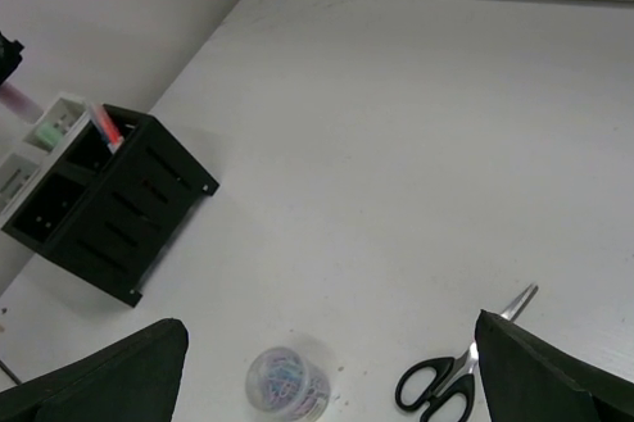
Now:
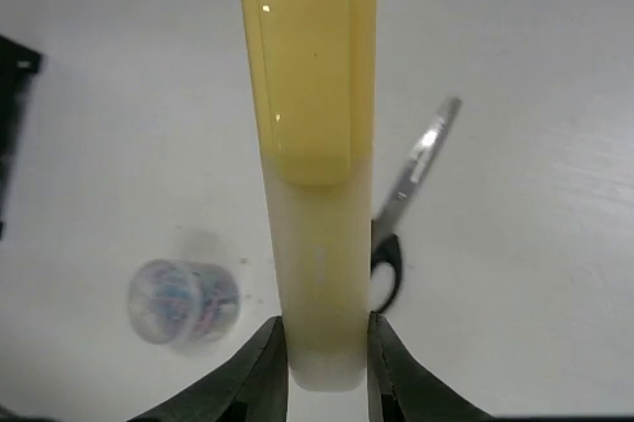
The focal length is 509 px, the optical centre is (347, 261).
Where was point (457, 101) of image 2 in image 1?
[536, 287]
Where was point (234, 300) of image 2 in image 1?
[326, 398]
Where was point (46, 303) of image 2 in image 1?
hidden
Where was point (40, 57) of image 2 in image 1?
[217, 185]
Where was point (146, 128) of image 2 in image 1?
[286, 253]
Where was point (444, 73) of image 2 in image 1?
[528, 267]
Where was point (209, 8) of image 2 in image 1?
[359, 184]
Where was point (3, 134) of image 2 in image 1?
[171, 230]
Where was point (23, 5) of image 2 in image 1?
[215, 150]
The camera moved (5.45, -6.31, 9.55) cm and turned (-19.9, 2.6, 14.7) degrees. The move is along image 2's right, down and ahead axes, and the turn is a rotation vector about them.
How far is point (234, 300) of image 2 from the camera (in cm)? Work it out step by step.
Same point in image 1: (326, 398)
Lens distortion: small
Without the rotation = (326, 398) rotated by (19.9, -2.6, -14.7) degrees = (316, 224)
Shift in x = 316 - 234 = 82 px
Pixels from centre = 316 - 347 = -31 px
Depth = (focal length * move right - pixels from centre * move ahead) / shift = (509 * 5.45 - (-31) * 9.55) / 82 = (2774.05 - (-296.05)) / 82 = 3070.1 / 82 = 37.4 cm
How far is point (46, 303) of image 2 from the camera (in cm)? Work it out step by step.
Same point in image 1: hidden, so can't triangulate
Depth by eye ~ 46.2 cm
